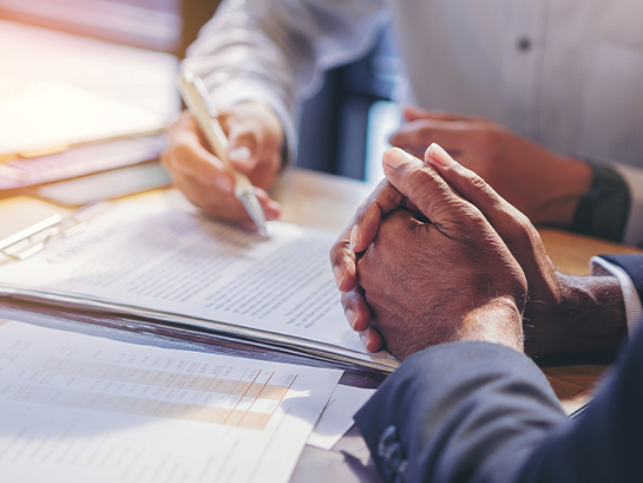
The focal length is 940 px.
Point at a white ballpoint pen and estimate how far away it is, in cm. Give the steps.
Position in the image: (218, 142)
Endpoints: (182, 72), (266, 233)
Apparent span = √((266 − 182)² + (233 − 72)²) = 182 px
Real span ≈ 13.2 cm
Distance = focal length × real span / apparent span = 940 × 13.2 / 182 = 68.2 cm
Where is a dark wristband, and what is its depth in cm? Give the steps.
Position in the image: (603, 206)
Endpoints: (598, 236), (609, 168)
Apparent span = √((609 − 598)² + (236 − 168)²) = 69 px
Real span ≈ 5.0 cm
Distance = focal length × real span / apparent span = 940 × 5.0 / 69 = 68.1 cm
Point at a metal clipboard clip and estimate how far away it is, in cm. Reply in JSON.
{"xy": [43, 234], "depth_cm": 59.2}
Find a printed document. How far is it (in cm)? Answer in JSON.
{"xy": [191, 276], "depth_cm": 55.0}
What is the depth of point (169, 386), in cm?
44.5
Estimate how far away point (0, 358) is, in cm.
46.1
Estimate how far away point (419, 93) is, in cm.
91.8
